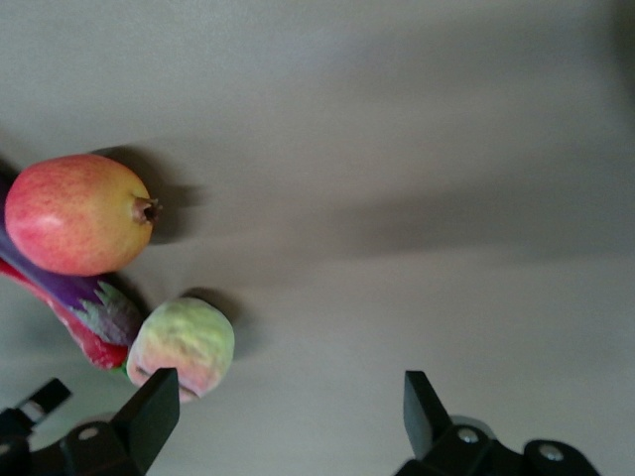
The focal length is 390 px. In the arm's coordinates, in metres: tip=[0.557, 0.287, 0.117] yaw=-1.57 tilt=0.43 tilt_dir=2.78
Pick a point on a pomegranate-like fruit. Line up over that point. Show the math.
Pomegranate-like fruit: at (76, 214)
Going straight down, the gripper lands at: (330, 238)
Offset right in the image ≈ -0.134 m
Offset up in the image ≈ 0.042 m
Image right, in the arm's axes = (cos(yaw), sin(yaw)) = (cos(-1.57), sin(-1.57)) = (0.001, -1.000)
Image up, in the arm's axes = (-sin(yaw), cos(yaw)) = (1.000, 0.001)
Move = offset right × image right + offset up × image up = -0.134 × (0.001, -1.000) + 0.042 × (1.000, 0.001) = (0.042, 0.134) m
Target = tip + move = (0.557, 0.287) + (0.042, 0.134) = (0.599, 0.421) m
Length of the move = √(0.042² + 0.134²) = 0.140 m
Already lined up (within 0.02 m)? 0.140 ≥ 0.02, so no
